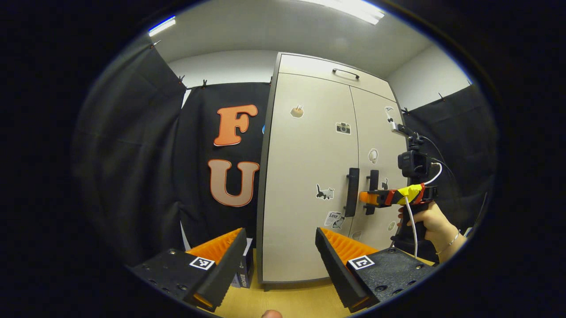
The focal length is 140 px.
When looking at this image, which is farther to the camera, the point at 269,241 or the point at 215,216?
the point at 215,216

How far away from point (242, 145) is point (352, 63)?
6.924ft

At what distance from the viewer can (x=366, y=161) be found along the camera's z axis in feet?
1.183

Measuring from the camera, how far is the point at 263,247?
12.16 inches

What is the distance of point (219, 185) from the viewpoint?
0.758 m

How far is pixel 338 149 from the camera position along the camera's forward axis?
0.357 meters

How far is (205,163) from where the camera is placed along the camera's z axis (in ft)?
2.492

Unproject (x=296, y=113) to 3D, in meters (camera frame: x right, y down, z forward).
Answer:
(0.040, -0.146, 0.359)

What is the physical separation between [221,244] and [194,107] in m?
1.003

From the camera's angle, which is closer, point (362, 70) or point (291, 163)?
point (291, 163)

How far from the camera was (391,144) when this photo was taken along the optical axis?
37.9 centimetres

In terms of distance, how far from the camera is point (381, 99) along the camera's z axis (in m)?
0.407

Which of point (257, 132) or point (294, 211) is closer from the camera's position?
point (294, 211)

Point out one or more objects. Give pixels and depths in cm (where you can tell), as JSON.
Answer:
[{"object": "small dark box", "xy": [243, 269]}, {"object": "pale wooden floor", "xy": [287, 300]}, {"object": "tall beige double-door shoe cabinet", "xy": [309, 176], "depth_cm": 34.0}]

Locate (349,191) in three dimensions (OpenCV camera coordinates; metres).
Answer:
(0.166, 0.086, 0.315)

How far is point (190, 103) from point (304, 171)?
3.120 ft

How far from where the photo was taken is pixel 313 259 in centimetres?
31.8

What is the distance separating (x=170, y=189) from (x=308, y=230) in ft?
2.511
